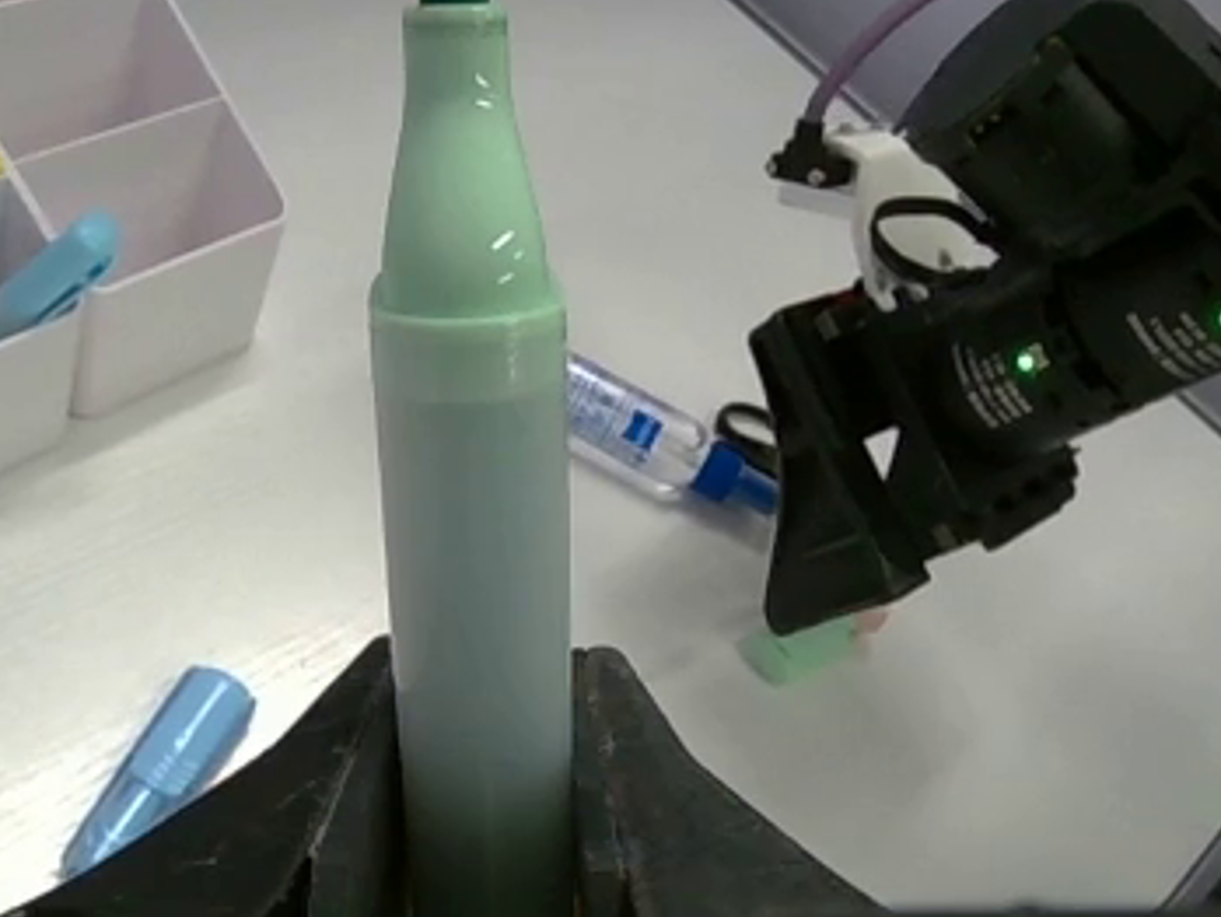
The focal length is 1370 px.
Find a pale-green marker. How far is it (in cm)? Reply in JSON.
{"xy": [467, 309], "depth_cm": 9.6}
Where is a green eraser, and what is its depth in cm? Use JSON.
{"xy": [778, 659], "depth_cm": 56.0}
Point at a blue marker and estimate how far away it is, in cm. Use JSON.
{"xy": [197, 729], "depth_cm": 44.3}
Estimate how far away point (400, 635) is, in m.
0.110
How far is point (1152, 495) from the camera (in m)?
0.719
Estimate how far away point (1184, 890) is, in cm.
56.1
